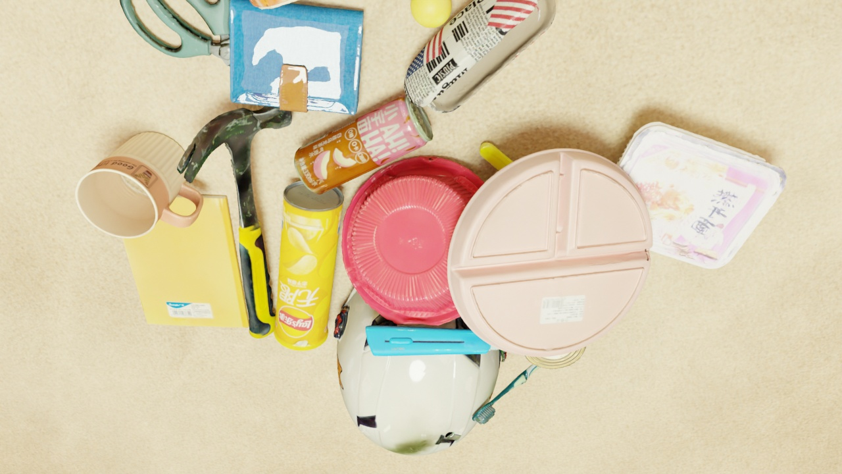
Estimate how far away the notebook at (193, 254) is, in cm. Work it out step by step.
Edges: (203, 195), (203, 326)
True span across the line of sight ≈ 17.0 cm
Span in the image = 326 - 195 = 131 px
Focal length ≈ 600 px
Depth = focal length · true span / span in the image = 600 · 17.0 / 131 = 77.9 cm
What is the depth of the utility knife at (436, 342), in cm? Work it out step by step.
Edges: (366, 342), (486, 342)
True span across the line of sight ≈ 13.5 cm
Span in the image = 486 - 366 = 120 px
Depth = focal length · true span / span in the image = 600 · 13.5 / 120 = 67.5 cm
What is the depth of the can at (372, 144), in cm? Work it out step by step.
Edges: (300, 177), (427, 114)
True span across the line of sight ≈ 15.5 cm
Span in the image = √((427 - 300)² + (177 - 114)²) = 142 px
Depth = focal length · true span / span in the image = 600 · 15.5 / 142 = 65.5 cm
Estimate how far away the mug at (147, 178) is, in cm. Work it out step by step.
Edges: (75, 196), (203, 196)
True span across the line of sight ≈ 14.2 cm
Span in the image = 203 - 75 = 128 px
Depth = focal length · true span / span in the image = 600 · 14.2 / 128 = 66.6 cm
